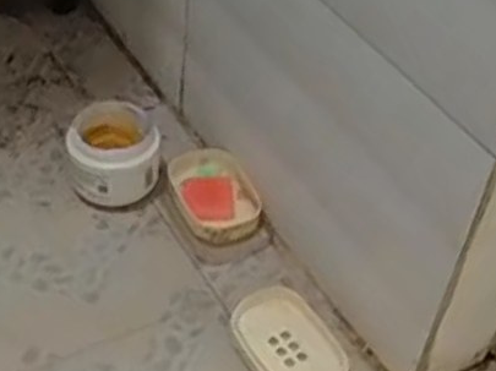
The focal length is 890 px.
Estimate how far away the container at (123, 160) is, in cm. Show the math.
Edges: (112, 99), (112, 208)
True size ≈ 12.1 cm
Size in the image = 208 - 99 = 109 px
Depth = focal length · true size / size in the image = 890 · 12.1 / 109 = 98.8 cm
